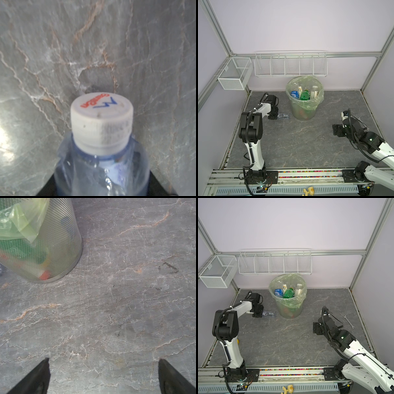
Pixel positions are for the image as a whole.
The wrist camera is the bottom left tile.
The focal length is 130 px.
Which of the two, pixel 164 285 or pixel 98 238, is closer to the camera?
pixel 164 285

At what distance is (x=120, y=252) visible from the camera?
0.36 meters

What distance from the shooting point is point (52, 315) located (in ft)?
1.05

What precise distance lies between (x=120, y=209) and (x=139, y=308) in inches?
12.71

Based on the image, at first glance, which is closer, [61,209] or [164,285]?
[61,209]

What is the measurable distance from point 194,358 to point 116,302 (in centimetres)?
19.0

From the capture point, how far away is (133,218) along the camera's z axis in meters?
0.39

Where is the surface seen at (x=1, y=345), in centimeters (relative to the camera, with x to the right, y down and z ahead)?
(-23.3, 11.1, 31.4)

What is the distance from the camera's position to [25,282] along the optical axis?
0.37m

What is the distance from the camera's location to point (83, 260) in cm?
36.5

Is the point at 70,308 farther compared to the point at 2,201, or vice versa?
the point at 70,308

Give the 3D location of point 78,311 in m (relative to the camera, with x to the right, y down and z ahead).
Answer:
(-0.046, 0.036, 0.313)

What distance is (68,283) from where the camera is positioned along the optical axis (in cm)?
34.6

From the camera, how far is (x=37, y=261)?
274 mm

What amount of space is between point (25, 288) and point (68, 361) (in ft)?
0.73

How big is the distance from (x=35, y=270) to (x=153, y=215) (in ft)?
1.24

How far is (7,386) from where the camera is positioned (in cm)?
27.9

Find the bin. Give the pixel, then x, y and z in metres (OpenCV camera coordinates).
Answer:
(54, 245), at (-0.091, -0.099, 0.268)
